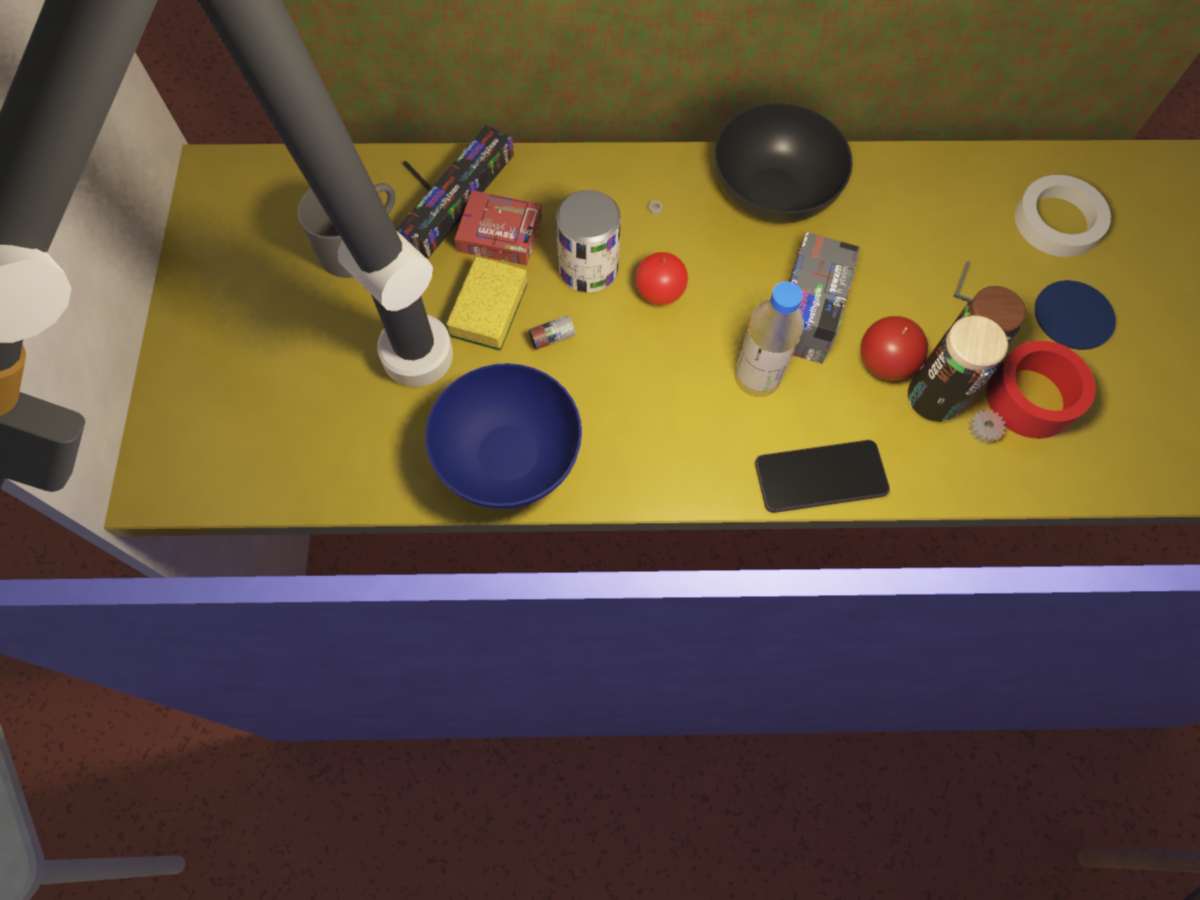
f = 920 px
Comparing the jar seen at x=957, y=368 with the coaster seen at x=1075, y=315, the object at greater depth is the coaster.
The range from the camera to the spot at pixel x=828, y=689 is 1147 mm.
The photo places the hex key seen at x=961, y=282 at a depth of 1134 mm.
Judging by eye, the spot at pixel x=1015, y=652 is 933 mm from the camera.
